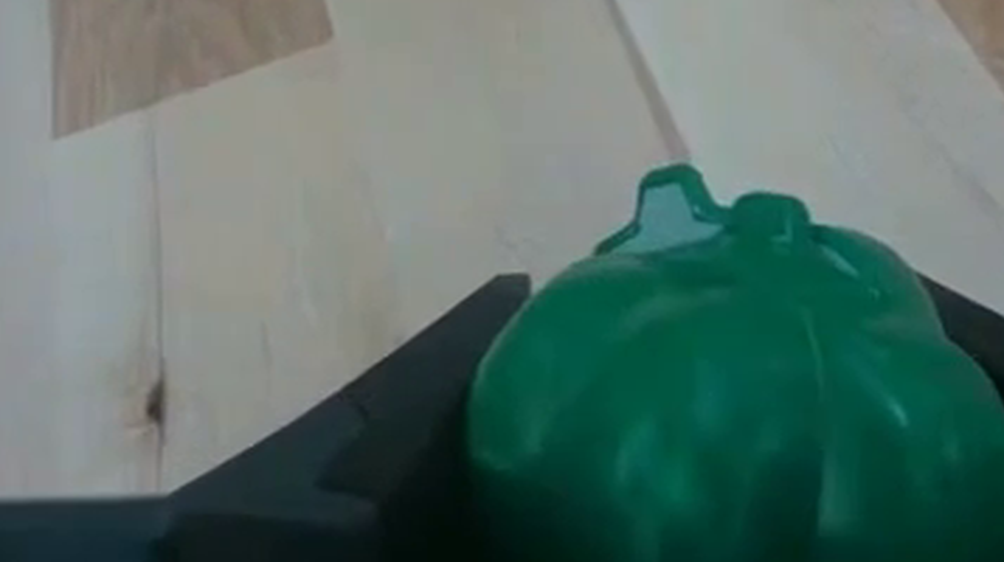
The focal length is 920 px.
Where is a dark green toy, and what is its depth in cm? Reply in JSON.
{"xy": [746, 465], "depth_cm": 6.1}
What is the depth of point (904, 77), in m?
0.130
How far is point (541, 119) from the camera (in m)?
0.134
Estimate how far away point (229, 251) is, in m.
0.129
